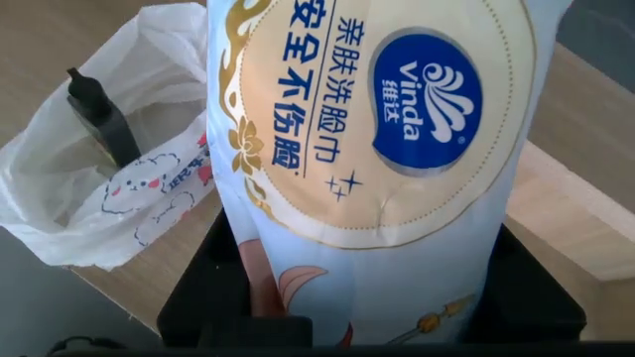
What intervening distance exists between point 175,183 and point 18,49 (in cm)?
32.2

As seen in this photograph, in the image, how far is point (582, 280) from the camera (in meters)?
0.57

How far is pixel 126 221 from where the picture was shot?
36.7cm

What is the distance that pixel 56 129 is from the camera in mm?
394

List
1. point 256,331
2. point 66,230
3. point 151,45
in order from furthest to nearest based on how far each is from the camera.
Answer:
point 151,45 → point 66,230 → point 256,331

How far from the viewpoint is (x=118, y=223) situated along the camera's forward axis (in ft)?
1.19

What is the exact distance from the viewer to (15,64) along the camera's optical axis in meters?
0.45

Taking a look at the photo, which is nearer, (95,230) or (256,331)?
(256,331)

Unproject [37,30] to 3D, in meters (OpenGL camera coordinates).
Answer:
(-0.419, 0.223, -0.480)

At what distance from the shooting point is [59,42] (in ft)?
1.58

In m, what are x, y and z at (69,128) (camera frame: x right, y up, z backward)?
(-0.313, 0.064, -0.406)

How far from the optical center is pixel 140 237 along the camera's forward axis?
0.38 meters

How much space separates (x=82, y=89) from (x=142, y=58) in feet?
0.40

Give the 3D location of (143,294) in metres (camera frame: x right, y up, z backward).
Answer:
(-0.213, -0.141, -0.395)

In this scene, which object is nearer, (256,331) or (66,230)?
(256,331)

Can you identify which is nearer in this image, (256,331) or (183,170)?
(256,331)

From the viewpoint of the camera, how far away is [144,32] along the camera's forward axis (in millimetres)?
429

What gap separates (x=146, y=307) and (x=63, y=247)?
114 mm

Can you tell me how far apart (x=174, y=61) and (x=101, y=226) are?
24.8cm

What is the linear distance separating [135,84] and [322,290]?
492 mm

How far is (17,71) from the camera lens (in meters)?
0.45

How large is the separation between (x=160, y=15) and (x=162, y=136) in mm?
162

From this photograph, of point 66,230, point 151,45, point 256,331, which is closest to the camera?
point 256,331
